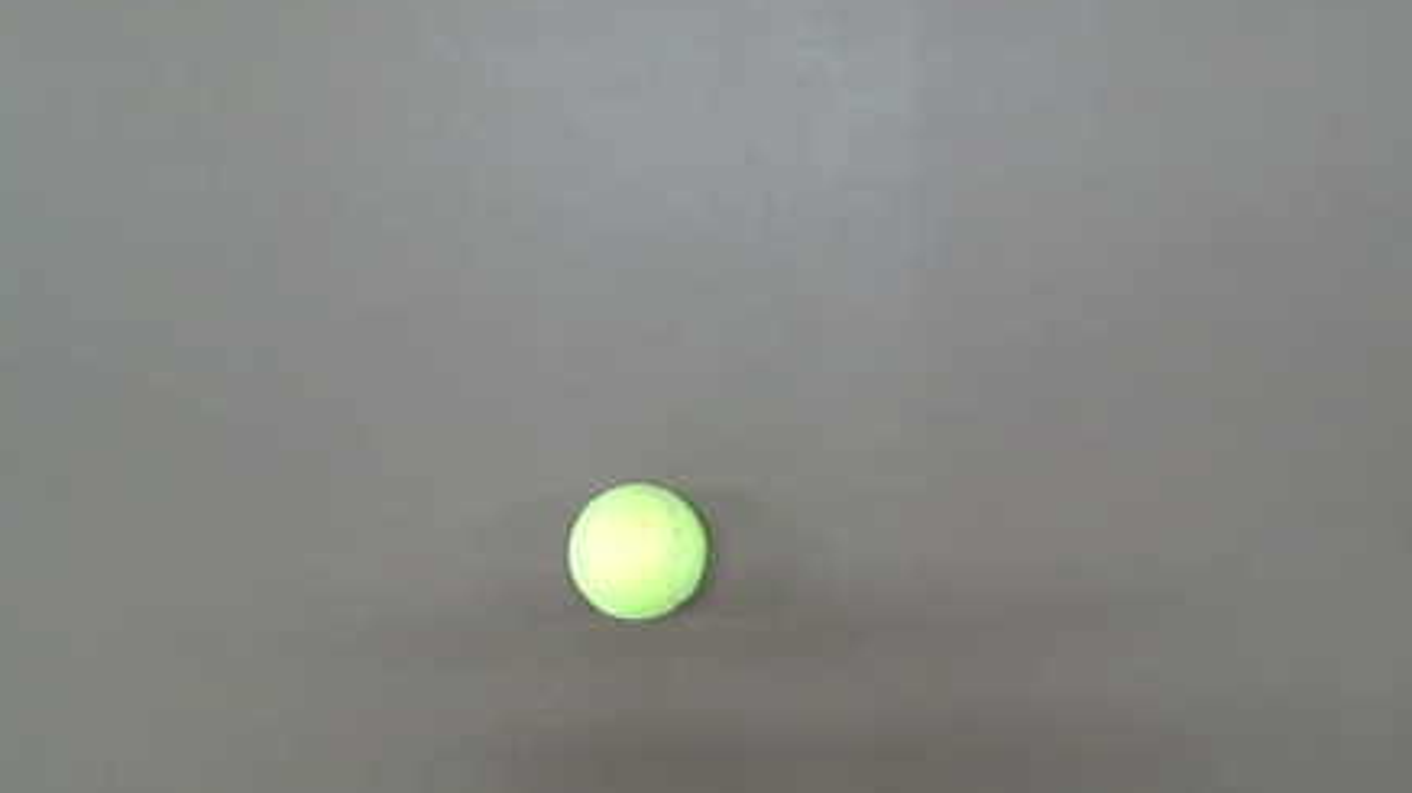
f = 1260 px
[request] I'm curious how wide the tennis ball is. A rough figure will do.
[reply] 6 centimeters
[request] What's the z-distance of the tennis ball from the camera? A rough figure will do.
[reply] 59 centimeters
